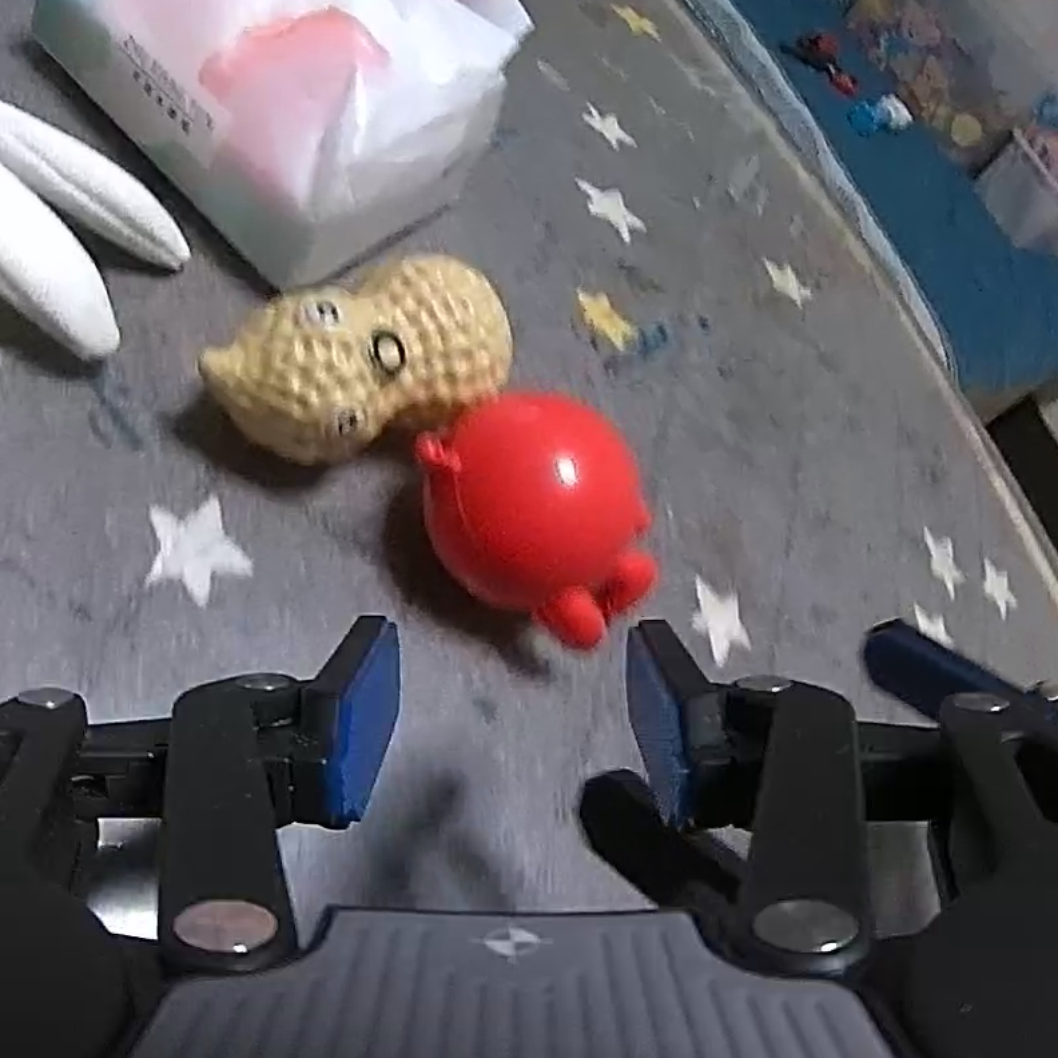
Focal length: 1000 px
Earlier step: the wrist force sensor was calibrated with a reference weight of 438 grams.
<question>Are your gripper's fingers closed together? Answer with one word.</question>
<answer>No</answer>
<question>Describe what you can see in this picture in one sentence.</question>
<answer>An open gripper with blue pads is near a round red toy and a tan peanut-shaped toy on a grey surface with star patterns, with a tissue pack and part of a soft white object behind them.</answer>
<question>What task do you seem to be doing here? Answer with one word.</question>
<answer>Grasping</answer>
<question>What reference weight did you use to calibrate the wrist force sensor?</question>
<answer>The reference weight was 438 grams.</answer>
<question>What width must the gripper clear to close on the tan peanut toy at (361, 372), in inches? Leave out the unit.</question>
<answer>1.3</answer>
